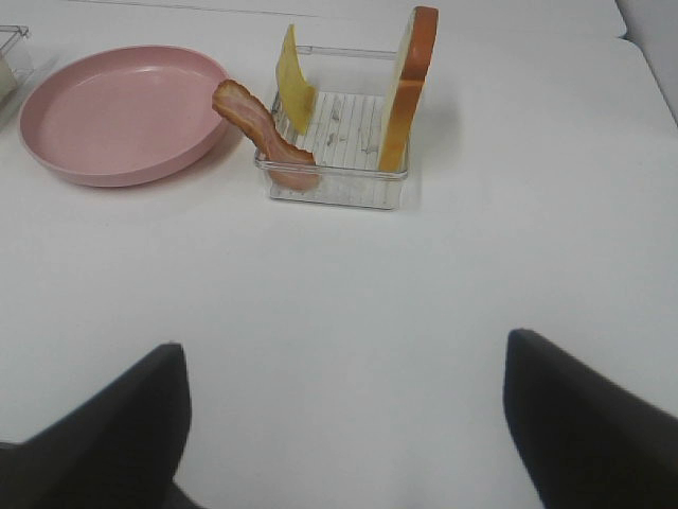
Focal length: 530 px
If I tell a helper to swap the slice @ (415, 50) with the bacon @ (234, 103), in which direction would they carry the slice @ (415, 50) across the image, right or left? Left
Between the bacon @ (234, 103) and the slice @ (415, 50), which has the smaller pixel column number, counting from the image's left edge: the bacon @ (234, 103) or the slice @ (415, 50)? The bacon
